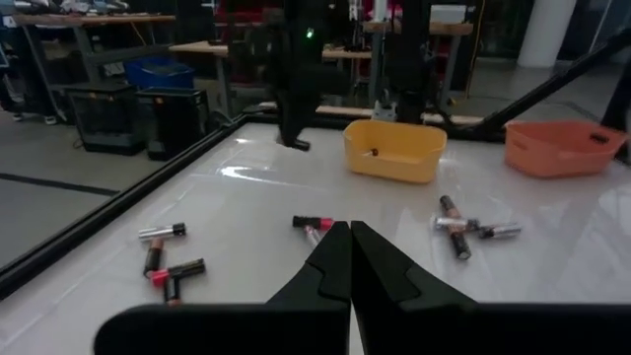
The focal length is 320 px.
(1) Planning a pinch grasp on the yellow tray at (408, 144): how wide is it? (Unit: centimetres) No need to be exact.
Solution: 14 cm
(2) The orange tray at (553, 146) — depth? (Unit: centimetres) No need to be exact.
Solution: 47 cm
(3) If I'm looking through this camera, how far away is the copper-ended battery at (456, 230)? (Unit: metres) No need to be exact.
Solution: 0.37 m
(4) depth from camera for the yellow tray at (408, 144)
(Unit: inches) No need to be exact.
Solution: 21 in
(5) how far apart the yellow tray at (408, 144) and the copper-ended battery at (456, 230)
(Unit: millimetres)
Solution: 215 mm
